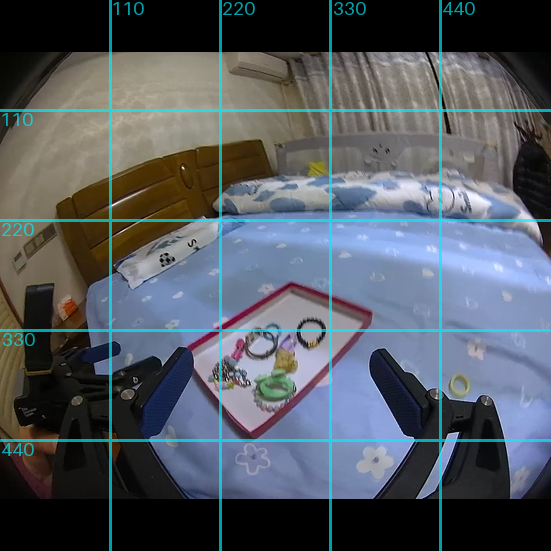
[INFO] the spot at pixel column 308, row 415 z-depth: 0.241 m
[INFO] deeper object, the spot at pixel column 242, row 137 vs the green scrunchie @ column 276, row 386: the spot at pixel column 242, row 137
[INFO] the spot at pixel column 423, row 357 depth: 0.270 m
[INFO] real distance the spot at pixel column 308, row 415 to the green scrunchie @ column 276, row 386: 0.063 m
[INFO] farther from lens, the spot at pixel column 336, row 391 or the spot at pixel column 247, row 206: the spot at pixel column 247, row 206
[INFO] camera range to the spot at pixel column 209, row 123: 1.260 m
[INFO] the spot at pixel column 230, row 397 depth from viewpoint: 0.284 m
